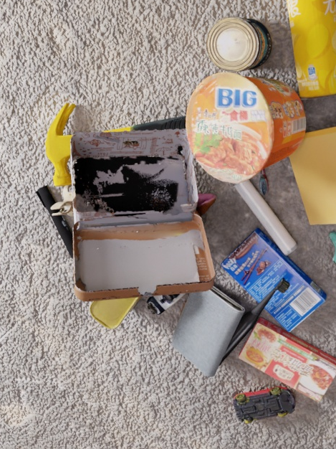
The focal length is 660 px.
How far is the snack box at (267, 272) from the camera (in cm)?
105.0
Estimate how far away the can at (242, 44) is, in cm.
93.4
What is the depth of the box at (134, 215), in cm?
91.0
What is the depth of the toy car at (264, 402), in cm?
110.0
